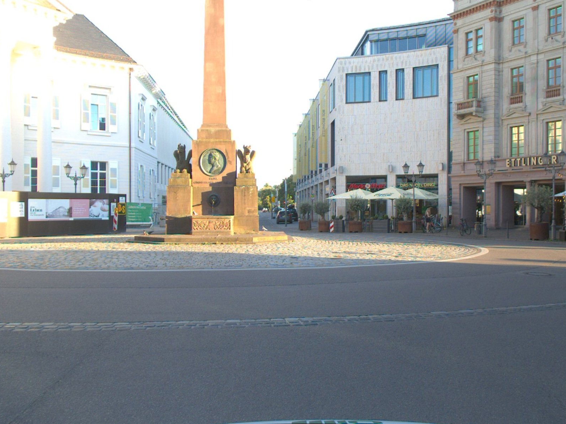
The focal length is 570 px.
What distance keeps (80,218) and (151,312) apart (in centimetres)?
3035

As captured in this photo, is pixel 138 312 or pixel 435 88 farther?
pixel 435 88

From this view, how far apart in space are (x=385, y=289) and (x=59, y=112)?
135ft

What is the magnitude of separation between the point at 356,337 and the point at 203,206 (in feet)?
55.4

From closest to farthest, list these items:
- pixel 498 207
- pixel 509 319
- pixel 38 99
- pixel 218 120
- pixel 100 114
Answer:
1. pixel 509 319
2. pixel 218 120
3. pixel 498 207
4. pixel 38 99
5. pixel 100 114

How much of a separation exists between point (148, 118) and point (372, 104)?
21.5 m

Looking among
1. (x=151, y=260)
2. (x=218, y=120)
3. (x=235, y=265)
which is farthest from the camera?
(x=218, y=120)

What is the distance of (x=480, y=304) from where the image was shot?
9.13 meters

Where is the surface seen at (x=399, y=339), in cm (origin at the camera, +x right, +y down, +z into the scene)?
(137, 144, 671)

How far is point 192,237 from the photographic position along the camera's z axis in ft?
69.3

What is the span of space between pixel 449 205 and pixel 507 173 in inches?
256

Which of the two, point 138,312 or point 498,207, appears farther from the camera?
point 498,207

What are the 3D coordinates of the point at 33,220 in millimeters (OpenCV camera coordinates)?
(-14847, 494, 34643)

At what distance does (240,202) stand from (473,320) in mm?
15598

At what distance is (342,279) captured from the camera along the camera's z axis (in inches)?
462

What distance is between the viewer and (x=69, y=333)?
723 centimetres

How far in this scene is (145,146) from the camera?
176ft

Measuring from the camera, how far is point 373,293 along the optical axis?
32.9 ft

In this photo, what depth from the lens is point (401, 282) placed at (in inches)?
452

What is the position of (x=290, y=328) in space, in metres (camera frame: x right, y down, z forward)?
(0.09, 1.42, 7.32)

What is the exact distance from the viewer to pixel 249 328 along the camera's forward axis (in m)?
7.32

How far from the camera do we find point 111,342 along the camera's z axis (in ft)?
21.6
